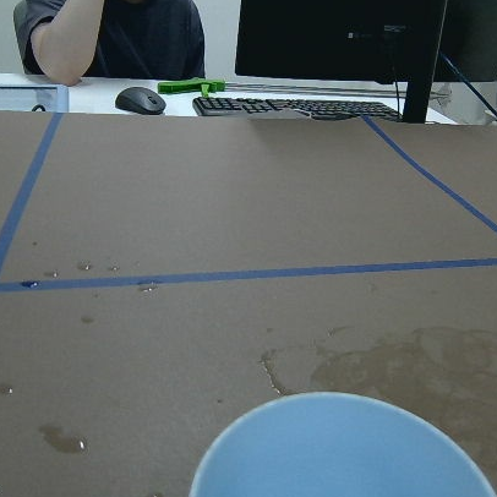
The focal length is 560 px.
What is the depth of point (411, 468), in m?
0.170
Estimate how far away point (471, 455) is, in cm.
26.7
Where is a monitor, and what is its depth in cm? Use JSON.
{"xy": [345, 9], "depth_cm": 85.2}
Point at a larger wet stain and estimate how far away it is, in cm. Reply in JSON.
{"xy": [457, 377], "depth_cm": 31.7}
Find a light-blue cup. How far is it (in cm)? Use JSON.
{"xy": [310, 457], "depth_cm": 18.0}
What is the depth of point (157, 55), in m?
1.472
